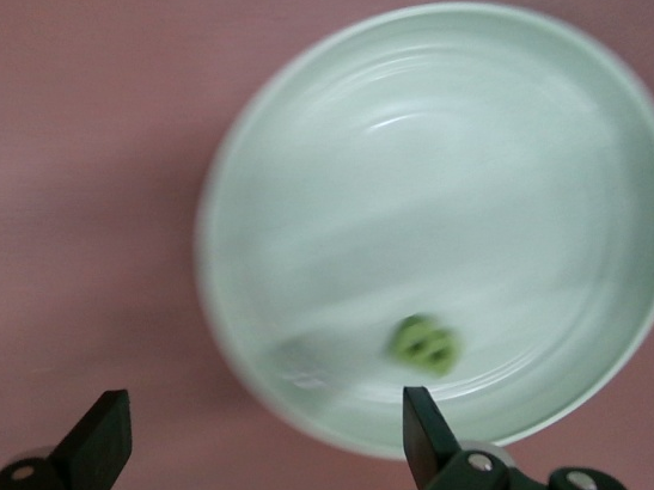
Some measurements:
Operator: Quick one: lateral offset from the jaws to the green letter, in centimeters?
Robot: 7.5 cm right
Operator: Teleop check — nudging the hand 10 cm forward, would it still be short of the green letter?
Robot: no
